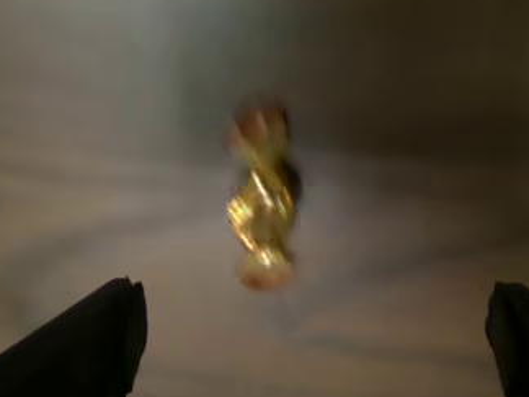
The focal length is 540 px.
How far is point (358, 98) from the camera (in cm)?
16.0
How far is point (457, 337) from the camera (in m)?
0.185
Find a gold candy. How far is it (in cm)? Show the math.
Location: (260, 218)
Opposite edges: (234, 193), (299, 196)
Size in pixels = √((299 - 234)² + (196 - 193)²) = 65 px
Physical size ≈ 2.0 cm
Depth = focal length × physical size / size in pixels = 540 × 2.0 / 65 = 16.6 cm
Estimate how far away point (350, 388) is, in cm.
19.1
